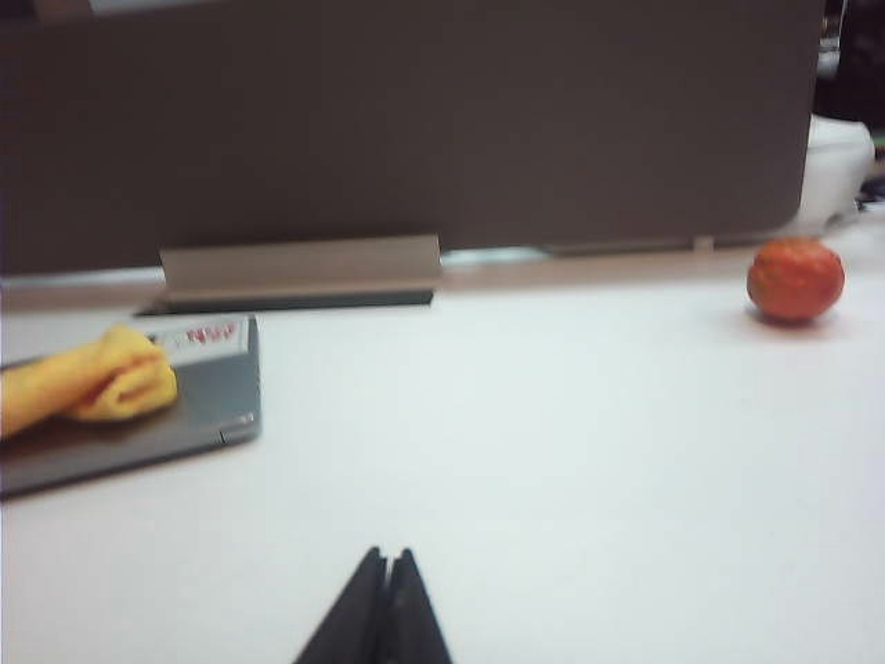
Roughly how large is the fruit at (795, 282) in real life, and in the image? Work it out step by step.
Actual size ~ 7.2 cm
Edge pixels: (795, 238), (795, 321)
Size in pixels = 321 - 238 = 83 px
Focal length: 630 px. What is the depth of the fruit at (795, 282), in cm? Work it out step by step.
Distance = focal length * actual size / size in pixels = 630 * 7.2 / 83 = 54.7 cm
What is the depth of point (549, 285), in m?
0.718
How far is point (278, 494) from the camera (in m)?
0.421
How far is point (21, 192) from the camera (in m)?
0.849
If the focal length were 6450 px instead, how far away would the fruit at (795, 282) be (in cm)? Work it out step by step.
Distance = focal length * actual size / size in pixels = 6450 * 7.2 / 83 = 559.5 cm
